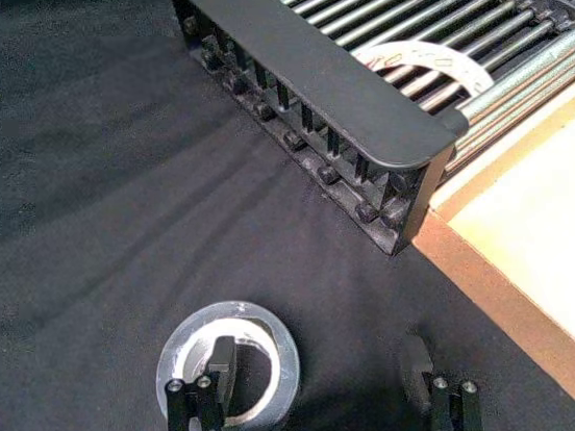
Operator: For this image, determine the depth of the silver tape at pixel (288,365). Use m. Number only.
Robot: 0.167
Operator: Depth to the spot at (532,377), please. Use m. Number only.
Robot: 0.177
